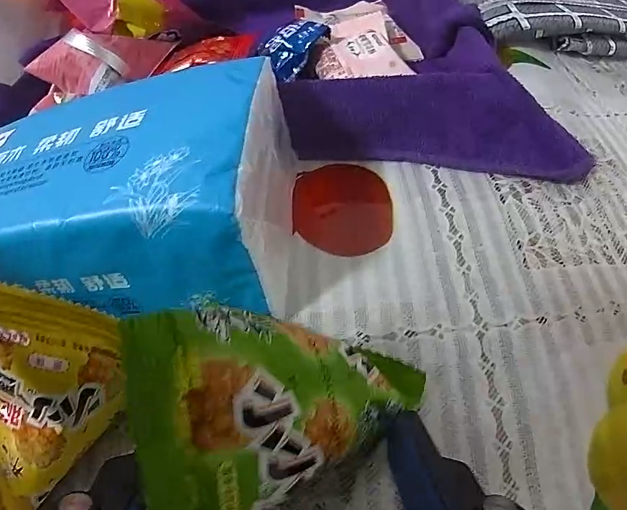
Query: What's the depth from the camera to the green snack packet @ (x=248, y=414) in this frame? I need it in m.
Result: 0.077 m.
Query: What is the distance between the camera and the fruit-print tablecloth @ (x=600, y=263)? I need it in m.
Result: 0.146 m.
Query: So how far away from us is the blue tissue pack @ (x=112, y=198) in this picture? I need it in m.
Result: 0.116 m.
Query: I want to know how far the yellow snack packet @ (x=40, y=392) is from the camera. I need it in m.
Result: 0.099 m.
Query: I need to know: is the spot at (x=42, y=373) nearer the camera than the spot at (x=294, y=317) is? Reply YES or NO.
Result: YES.
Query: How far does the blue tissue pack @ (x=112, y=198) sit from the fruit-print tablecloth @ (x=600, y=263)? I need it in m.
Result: 0.172 m.
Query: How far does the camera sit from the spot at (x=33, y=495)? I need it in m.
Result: 0.105 m.
